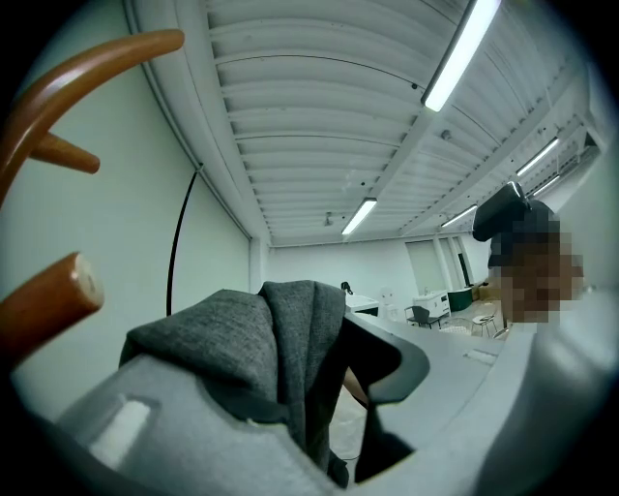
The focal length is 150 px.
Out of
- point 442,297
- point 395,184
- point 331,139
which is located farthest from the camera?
point 442,297

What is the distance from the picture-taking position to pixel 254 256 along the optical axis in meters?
2.665

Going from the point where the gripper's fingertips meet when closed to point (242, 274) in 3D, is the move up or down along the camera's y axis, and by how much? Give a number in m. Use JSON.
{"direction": "down", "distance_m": 0.405}

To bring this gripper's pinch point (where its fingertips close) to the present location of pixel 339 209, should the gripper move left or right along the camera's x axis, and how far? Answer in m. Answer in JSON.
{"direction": "right", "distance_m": 0.553}

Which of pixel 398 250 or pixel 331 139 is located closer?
pixel 331 139

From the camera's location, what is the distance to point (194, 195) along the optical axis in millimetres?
1068

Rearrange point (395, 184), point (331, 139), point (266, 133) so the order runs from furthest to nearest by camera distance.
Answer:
point (395, 184) → point (331, 139) → point (266, 133)

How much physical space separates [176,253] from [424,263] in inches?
235.22

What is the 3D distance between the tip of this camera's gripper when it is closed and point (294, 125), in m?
1.666

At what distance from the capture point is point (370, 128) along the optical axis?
1.255m

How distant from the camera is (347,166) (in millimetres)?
1766

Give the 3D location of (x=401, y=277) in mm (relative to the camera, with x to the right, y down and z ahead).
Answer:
(2747, 947, 3957)

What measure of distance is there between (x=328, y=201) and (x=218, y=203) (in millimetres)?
1742

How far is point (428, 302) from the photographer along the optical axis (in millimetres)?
3106

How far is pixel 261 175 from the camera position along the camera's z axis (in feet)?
5.816

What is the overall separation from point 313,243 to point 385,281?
7.633 feet

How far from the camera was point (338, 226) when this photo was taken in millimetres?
3411

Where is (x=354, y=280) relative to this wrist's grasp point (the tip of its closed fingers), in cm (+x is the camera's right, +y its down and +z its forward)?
(115.8, 86.7, 367.5)

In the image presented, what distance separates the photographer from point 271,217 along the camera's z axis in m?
2.769

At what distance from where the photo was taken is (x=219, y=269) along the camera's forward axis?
147.7 centimetres

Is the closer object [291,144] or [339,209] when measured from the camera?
[291,144]

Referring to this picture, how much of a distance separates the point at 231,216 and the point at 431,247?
6252 mm

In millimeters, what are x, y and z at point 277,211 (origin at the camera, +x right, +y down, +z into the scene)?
(-633, -645, 2622)

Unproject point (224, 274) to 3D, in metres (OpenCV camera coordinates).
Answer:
(-1.051, 0.345, 1.607)

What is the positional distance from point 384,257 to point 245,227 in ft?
12.573

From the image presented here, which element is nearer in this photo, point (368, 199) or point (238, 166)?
point (238, 166)

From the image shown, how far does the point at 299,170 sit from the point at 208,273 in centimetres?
161.4
